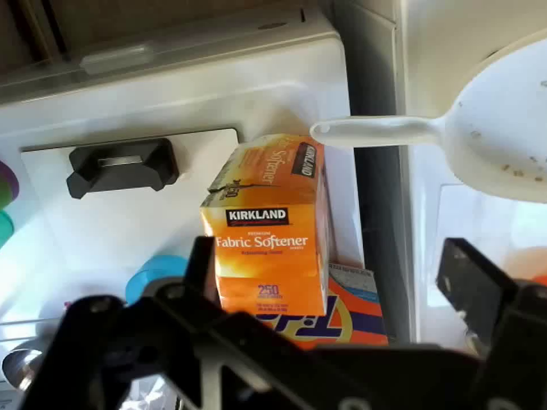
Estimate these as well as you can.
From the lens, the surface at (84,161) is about 527 mm away.
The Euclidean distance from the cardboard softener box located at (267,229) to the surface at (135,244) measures 315 mm.
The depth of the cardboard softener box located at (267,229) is 375 mm.
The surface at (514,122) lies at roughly 500 mm from the camera.
